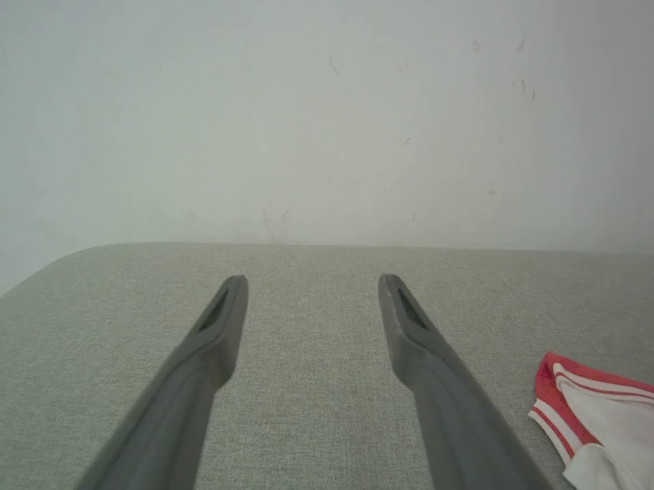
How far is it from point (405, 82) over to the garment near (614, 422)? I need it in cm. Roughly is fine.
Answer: Straight line: 45 cm.
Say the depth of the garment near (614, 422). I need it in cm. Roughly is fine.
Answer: The garment near (614, 422) sits about 20 cm away.
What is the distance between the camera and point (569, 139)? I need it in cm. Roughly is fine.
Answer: Somewhere near 51 cm.
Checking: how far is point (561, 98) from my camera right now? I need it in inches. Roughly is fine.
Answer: 19 in.
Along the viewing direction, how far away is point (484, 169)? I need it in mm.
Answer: About 541 mm from the camera.
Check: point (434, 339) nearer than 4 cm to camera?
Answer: nope
